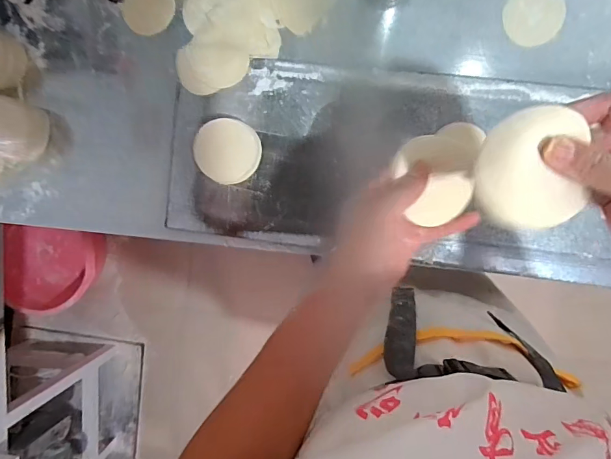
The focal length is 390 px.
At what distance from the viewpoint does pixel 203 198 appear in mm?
605

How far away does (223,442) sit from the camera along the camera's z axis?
0.330m

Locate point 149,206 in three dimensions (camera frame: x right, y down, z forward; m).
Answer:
(-0.249, -0.036, 0.625)

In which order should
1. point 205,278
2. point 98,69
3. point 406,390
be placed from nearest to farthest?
point 406,390, point 98,69, point 205,278

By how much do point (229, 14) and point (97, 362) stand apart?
4.350ft

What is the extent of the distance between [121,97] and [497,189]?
58.2 centimetres

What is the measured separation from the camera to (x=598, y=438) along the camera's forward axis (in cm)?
25.8

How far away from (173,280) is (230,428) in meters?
1.191

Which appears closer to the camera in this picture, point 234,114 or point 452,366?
point 452,366

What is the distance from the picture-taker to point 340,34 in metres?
0.601

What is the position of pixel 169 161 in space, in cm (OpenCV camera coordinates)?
(-21.2, -10.5, 61.4)

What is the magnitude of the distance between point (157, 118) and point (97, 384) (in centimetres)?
122.2

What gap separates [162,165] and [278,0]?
30.3 centimetres

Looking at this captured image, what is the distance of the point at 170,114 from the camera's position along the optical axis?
60.8 centimetres

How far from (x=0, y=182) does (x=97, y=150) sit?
0.157m

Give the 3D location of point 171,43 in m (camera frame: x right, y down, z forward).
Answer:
(-0.206, -0.285, 0.607)

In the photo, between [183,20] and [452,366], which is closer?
[452,366]

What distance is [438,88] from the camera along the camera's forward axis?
558mm

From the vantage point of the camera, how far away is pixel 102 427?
149.8 cm

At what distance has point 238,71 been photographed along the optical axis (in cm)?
58.8

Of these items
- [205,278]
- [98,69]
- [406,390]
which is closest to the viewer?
[406,390]

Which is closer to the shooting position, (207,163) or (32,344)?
(207,163)

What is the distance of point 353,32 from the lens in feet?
1.974
